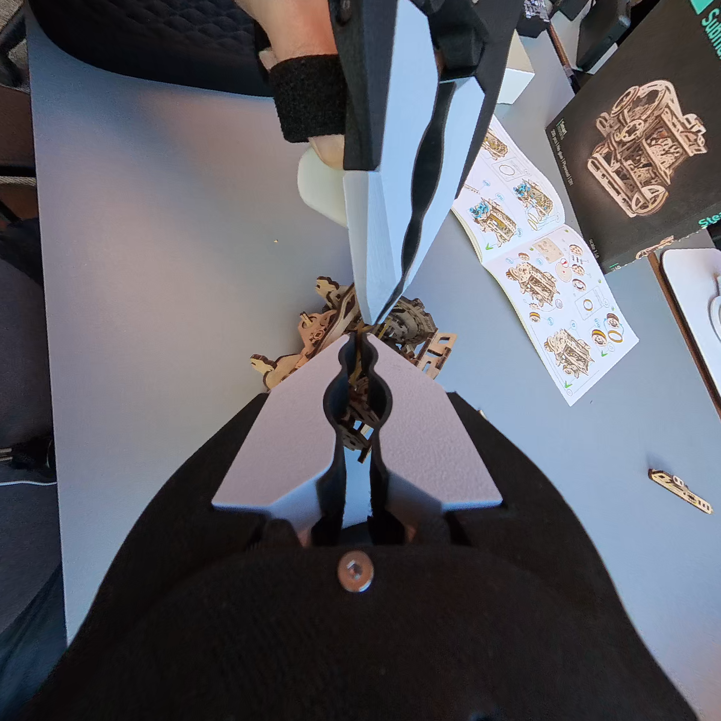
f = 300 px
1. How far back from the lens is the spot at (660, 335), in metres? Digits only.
0.344
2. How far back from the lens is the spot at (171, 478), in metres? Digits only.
0.070
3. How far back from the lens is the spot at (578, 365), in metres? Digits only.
0.290
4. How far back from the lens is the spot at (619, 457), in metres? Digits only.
0.278
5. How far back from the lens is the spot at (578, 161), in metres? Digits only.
0.339
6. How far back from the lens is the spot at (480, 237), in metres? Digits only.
0.279
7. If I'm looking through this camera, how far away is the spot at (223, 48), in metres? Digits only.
0.225
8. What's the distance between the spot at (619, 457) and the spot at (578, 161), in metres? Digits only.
0.318
